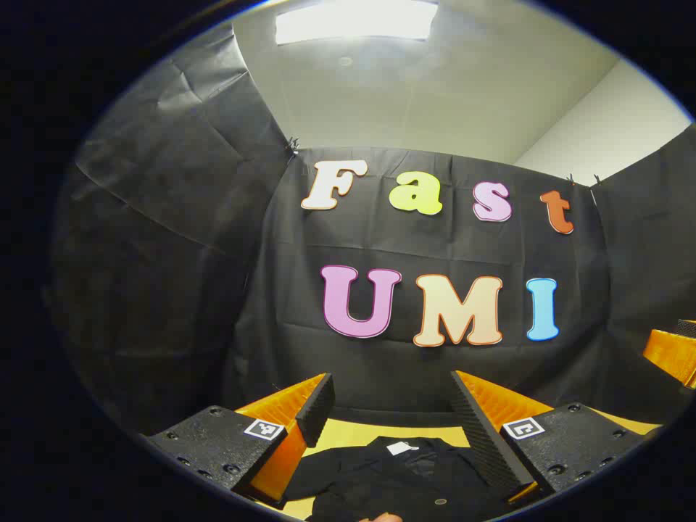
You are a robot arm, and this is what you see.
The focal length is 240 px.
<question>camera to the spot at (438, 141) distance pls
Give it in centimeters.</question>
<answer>201.3cm</answer>
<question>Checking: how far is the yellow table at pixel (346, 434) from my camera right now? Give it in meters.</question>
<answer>0.478m</answer>
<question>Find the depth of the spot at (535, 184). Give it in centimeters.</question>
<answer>76.3cm</answer>
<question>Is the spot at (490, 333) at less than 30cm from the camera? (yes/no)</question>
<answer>no</answer>
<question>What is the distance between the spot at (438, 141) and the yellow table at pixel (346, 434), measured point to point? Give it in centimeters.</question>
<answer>270.7cm</answer>
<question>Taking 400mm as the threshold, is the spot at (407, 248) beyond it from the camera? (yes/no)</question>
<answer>yes</answer>
